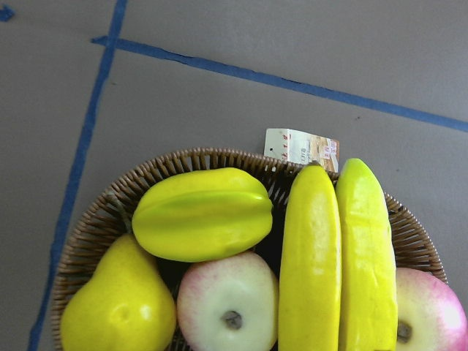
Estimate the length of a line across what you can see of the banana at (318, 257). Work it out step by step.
Actual size ~ 3.7 cm
Endpoints: (281, 257), (340, 258)
Apparent size = sqrt((340 - 281)**2 + (258 - 257)**2) = 59 px
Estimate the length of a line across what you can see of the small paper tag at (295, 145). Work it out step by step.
Actual size ~ 7.0 cm
Endpoints: (266, 139), (338, 156)
Apparent size = sqrt((338 - 266)**2 + (156 - 139)**2) = 74 px
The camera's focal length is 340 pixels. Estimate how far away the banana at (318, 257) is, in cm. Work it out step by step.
Depth = focal length * actual size / apparent size = 340 * 3.7 / 59 = 21.3 cm
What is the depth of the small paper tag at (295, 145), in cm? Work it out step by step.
Depth = focal length * actual size / apparent size = 340 * 7.0 / 74 = 32.2 cm
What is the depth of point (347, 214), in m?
0.226
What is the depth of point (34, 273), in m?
0.280
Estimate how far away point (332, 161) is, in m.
0.317
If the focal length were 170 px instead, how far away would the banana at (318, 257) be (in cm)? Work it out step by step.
Depth = focal length * actual size / apparent size = 170 * 3.7 / 59 = 10.7 cm
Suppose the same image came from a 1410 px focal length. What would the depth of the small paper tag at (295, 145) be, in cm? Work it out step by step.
Depth = focal length * actual size / apparent size = 1410 * 7.0 / 74 = 133.4 cm
